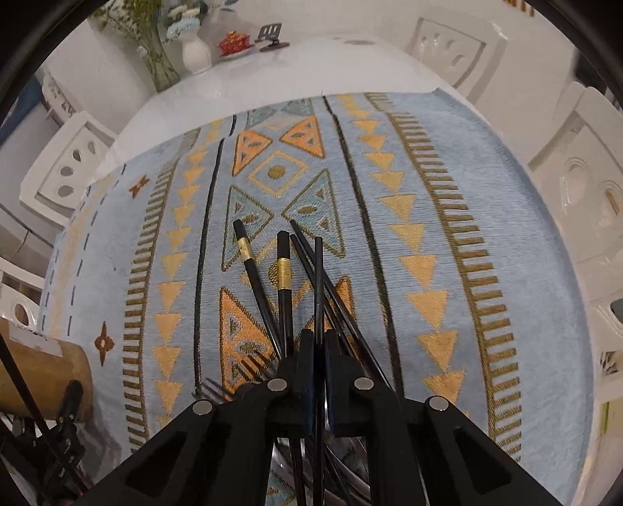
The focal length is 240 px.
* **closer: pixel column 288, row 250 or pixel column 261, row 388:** pixel column 261, row 388
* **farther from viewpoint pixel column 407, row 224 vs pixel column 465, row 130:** pixel column 465, row 130
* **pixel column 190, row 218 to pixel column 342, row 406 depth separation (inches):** 5.0
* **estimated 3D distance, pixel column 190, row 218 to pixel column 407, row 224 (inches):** 7.3
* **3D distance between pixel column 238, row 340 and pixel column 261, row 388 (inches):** 3.2
